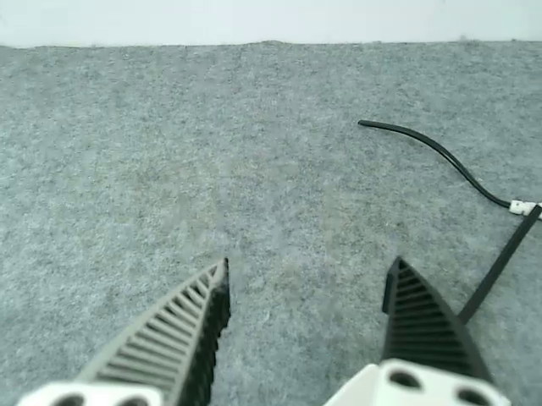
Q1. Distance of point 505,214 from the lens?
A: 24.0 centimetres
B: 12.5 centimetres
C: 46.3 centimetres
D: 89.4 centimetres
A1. A

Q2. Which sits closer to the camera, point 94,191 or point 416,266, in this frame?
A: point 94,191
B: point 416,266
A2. B

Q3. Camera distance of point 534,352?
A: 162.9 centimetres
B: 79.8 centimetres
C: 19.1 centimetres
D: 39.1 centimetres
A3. C

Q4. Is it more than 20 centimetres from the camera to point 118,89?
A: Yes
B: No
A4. A

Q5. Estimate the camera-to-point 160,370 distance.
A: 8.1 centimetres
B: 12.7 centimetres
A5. A

